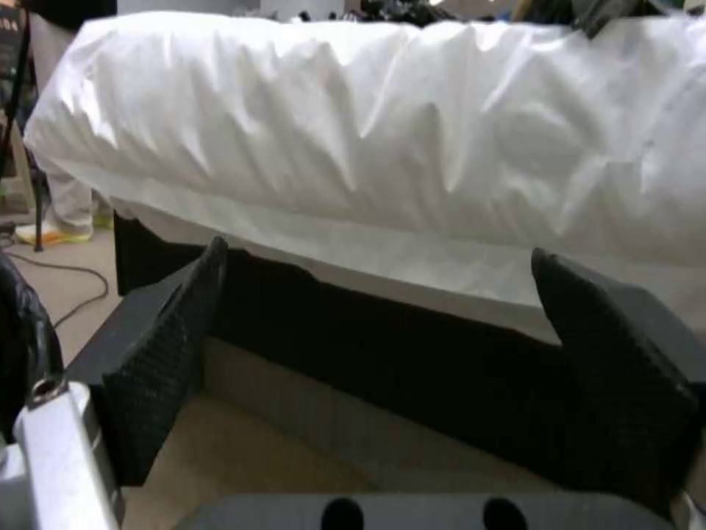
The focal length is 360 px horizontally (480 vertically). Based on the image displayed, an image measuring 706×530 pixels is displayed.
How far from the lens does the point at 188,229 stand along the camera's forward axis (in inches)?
17.68

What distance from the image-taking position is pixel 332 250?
0.38 m

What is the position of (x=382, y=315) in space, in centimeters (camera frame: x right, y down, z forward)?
(3.0, 4.0, 41.1)

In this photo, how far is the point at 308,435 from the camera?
677 millimetres

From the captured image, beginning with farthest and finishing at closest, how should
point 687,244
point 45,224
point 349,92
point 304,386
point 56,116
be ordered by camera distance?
point 45,224
point 304,386
point 56,116
point 349,92
point 687,244

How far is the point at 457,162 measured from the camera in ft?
1.05

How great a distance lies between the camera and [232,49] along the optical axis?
40.8 centimetres

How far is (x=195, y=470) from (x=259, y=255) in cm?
35.6

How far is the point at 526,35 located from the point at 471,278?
17.2cm

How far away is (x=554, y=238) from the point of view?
0.29 metres

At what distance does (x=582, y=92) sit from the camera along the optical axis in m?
0.29

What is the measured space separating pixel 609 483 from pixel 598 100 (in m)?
0.29

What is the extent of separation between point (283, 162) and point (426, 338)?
21.1 cm

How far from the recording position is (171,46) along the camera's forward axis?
441 mm

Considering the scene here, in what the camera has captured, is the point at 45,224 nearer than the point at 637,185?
No

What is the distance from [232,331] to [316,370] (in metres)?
0.14

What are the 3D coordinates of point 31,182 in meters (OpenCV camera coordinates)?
(-1.630, -0.326, 1.754)

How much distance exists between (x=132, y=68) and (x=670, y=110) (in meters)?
0.57

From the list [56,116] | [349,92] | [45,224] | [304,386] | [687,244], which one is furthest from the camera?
[45,224]

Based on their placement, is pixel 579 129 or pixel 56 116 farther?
pixel 56 116

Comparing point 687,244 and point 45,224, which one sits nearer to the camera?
point 687,244

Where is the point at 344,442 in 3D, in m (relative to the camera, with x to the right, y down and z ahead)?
(-0.020, 0.230, 0.628)

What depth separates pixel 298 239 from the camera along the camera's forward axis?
38.6 centimetres
